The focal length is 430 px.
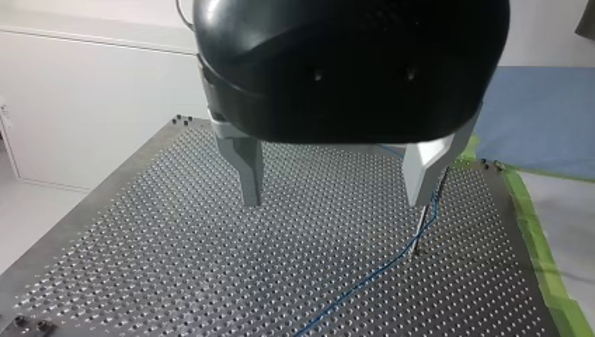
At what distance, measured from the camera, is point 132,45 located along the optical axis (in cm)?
152.2

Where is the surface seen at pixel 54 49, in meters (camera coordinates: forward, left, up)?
(1.575, 0.915, 0.486)

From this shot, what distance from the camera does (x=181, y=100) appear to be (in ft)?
5.24

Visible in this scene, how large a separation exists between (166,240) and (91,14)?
1454 millimetres

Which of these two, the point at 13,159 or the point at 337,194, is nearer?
the point at 337,194

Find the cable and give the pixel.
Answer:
(372, 274)

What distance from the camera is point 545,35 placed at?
144.4 centimetres

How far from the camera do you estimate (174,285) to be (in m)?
0.61

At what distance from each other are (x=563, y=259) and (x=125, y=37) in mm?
1509

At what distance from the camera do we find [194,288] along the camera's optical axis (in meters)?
0.61

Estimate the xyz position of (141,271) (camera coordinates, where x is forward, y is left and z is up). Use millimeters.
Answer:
(631, 238, -132)

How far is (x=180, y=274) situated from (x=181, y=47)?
1.10 m

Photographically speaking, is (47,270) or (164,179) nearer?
(47,270)

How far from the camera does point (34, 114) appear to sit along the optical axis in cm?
174.8

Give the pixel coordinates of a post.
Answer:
[423, 223]

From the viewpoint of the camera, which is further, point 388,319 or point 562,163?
point 562,163

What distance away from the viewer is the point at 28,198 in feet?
6.14

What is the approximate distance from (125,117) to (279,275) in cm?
128.6

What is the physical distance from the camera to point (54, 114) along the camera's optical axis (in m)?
1.73
